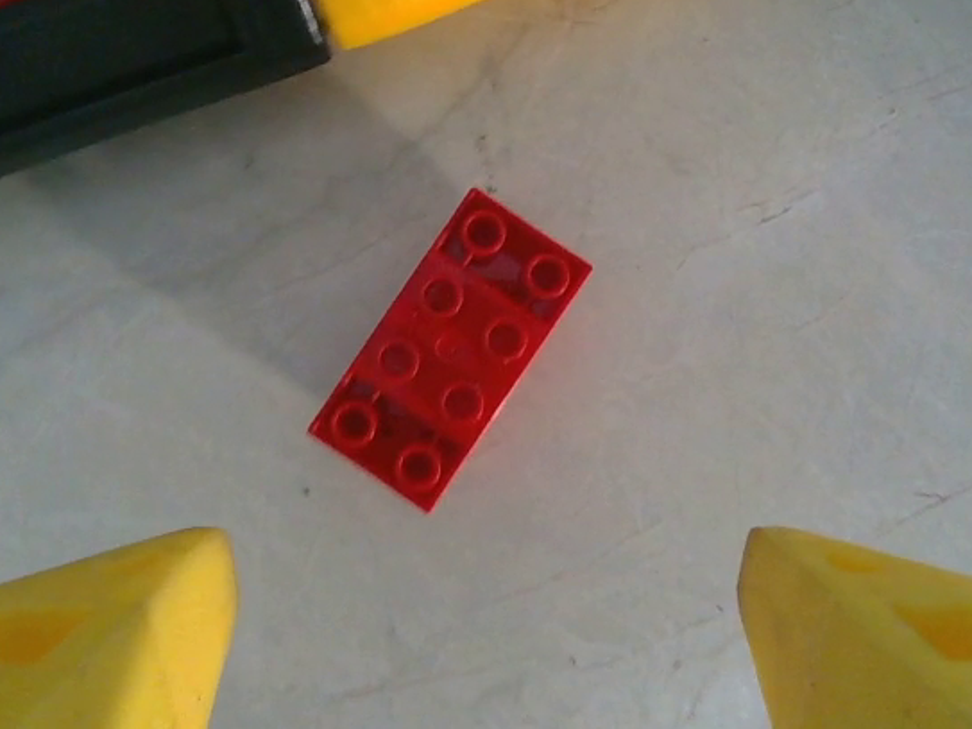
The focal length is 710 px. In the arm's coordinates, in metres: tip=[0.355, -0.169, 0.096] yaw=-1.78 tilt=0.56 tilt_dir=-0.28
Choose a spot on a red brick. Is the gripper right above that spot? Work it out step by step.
Red brick: at (450, 348)
Spot straight below the gripper: (470, 480)
Gap right in the picture ≈ -0.005 m
Gap up in the picture ≈ 0.031 m
Picture right, in the arm's axes = (cos(yaw), sin(yaw)) = (cos(-1.78), sin(-1.78)) = (-0.208, -0.978)
Picture up, in the arm's axes = (-sin(yaw), cos(yaw)) = (0.978, -0.208)
Move = gap right × picture right + gap up × picture up = -0.005 × (-0.208, -0.978) + 0.031 × (0.978, -0.208) = (0.031, -0.002) m
New position = tip + move = (0.355, -0.169) + (0.031, -0.002) = (0.386, -0.171) m
Length of the move = √(0.031² + (-0.002)²) = 0.031 m
Lined up (within 0.02 m)? 0.031 ≥ 0.02, so no
